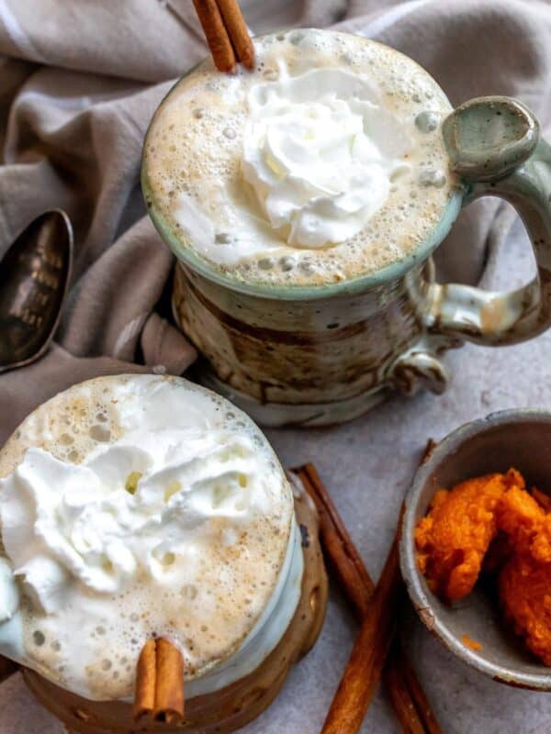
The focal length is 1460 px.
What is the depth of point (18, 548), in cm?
41.2
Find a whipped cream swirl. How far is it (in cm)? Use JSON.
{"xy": [320, 154], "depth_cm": 43.5}
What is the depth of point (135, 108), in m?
0.523
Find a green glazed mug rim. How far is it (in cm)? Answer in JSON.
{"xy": [303, 290], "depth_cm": 41.9}
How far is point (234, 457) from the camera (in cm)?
42.2
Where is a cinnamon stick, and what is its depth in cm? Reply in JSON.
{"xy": [159, 683], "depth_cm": 38.8}
